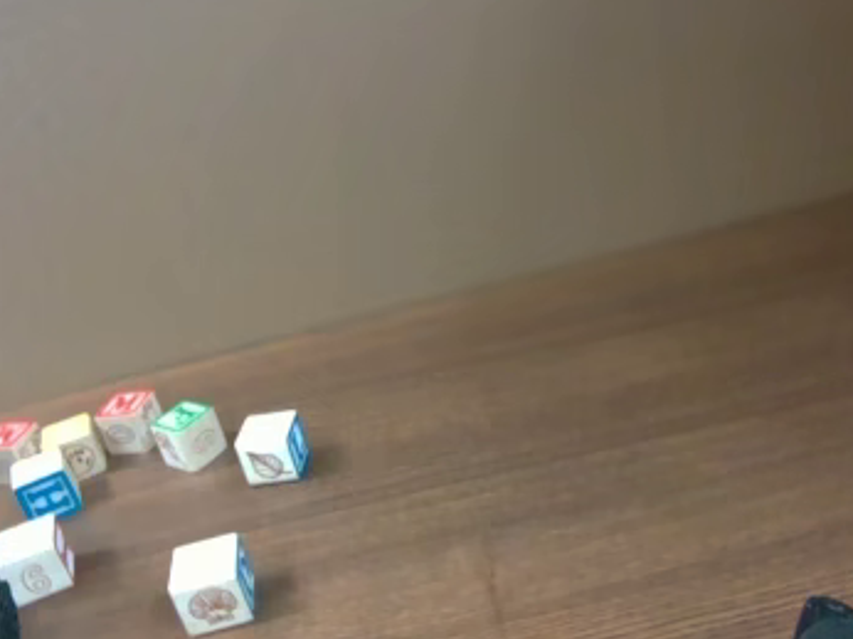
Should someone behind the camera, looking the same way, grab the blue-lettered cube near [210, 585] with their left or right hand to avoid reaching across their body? Left.
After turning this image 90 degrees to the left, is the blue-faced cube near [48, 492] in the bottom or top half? Bottom.
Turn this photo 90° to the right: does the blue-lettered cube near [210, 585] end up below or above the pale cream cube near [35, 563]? Below.
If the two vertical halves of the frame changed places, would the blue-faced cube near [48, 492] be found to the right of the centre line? Yes.
